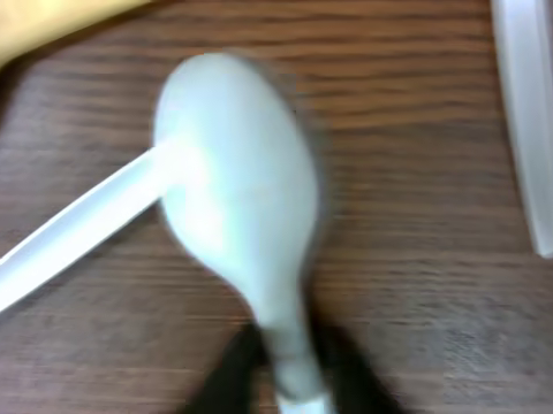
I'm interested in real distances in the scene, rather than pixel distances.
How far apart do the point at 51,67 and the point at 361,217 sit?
0.08 meters

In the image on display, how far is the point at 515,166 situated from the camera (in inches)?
3.38

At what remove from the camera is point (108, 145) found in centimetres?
8.8

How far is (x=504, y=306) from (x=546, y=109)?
49 mm

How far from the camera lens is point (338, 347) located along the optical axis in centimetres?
7.8

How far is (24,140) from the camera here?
0.09 meters

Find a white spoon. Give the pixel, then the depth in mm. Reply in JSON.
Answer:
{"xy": [239, 194], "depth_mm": 86}

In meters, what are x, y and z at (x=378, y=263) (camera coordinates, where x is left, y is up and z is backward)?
(-0.025, -0.014, -0.092)

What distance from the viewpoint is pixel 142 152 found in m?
0.09

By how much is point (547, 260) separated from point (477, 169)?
31 mm

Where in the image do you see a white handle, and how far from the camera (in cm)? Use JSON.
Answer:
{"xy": [532, 128], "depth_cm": 8.3}

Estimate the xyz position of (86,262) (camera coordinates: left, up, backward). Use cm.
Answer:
(4.7, -1.4, -9.4)

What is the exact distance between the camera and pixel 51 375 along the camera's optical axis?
101mm

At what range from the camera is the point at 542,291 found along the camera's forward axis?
0.09 m

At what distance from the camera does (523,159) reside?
0.278 ft

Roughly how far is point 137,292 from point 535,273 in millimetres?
101
